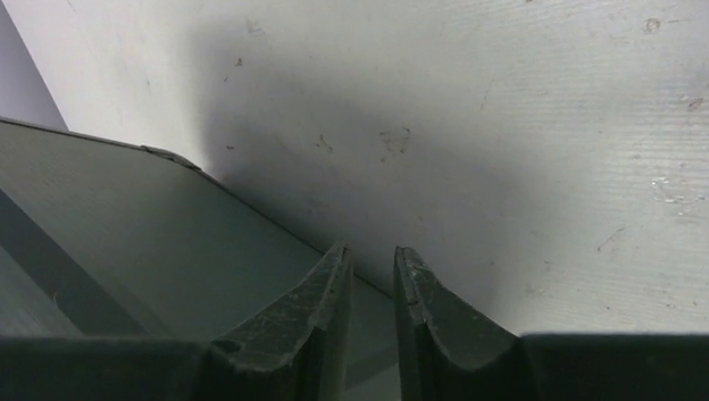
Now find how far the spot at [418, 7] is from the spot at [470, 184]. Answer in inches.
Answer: 4.2
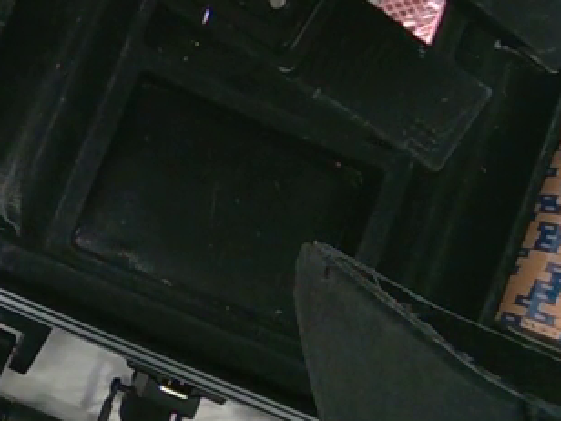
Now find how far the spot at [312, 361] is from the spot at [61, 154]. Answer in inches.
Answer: 6.3
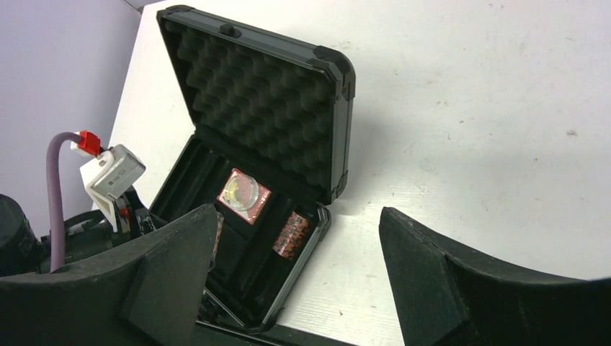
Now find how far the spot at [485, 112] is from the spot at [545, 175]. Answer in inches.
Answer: 4.6
